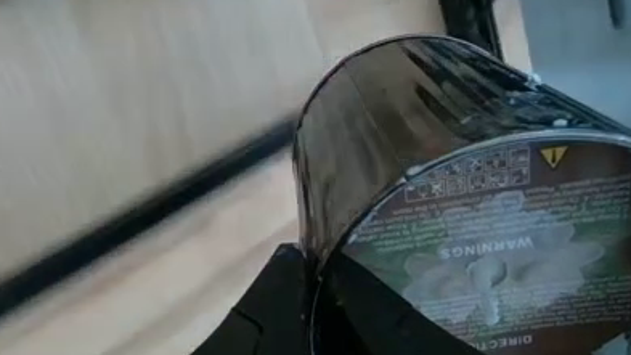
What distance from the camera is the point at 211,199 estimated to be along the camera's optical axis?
0.405m

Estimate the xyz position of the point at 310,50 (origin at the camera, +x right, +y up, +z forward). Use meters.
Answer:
(-0.006, 0.115, 0.472)

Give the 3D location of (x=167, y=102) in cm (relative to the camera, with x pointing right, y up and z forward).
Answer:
(-11.0, 5.6, 37.6)

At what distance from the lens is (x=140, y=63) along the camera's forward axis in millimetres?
359

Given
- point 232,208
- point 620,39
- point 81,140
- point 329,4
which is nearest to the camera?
point 81,140

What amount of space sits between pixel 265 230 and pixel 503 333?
1.076 ft

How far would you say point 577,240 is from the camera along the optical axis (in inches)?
4.89

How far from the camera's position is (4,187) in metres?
0.301

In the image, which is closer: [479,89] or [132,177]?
[479,89]

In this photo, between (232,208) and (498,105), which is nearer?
(498,105)

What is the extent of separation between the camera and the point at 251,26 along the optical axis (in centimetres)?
42.5

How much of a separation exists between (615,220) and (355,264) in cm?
6.6

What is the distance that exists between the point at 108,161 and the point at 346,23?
26.9 cm

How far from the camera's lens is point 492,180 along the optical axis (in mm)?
120

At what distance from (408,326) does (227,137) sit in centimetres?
35.6

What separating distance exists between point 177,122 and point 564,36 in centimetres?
288.5

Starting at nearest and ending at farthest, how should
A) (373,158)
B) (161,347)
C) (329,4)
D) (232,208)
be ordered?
(373,158), (161,347), (232,208), (329,4)

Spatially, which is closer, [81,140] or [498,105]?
[498,105]

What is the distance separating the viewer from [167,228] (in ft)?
1.246

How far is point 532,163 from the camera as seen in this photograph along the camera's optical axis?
0.394ft

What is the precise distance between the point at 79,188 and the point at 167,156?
0.070 metres

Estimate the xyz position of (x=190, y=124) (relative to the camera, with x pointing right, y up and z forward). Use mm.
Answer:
(-97, 41, 390)

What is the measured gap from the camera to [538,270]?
126mm
